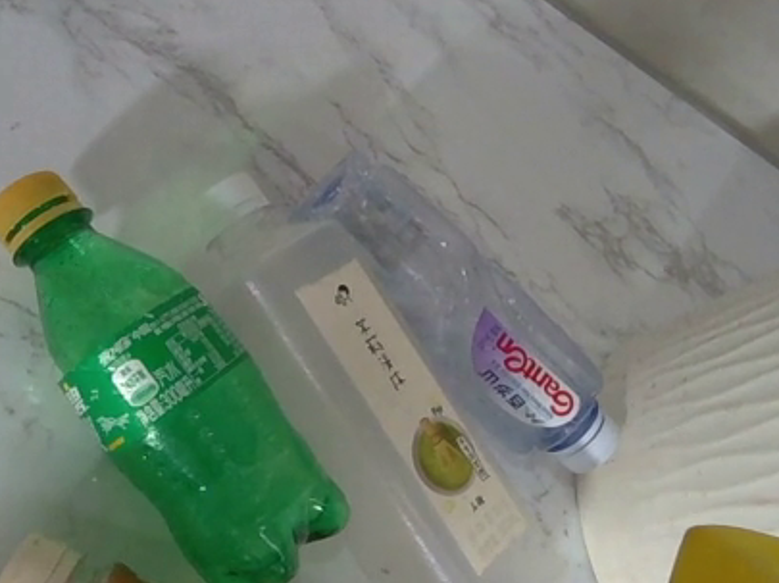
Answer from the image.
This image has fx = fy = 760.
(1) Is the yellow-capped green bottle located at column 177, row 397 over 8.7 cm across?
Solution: No.
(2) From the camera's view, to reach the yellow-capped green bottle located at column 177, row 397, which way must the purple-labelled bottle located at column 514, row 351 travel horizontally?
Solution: Left.
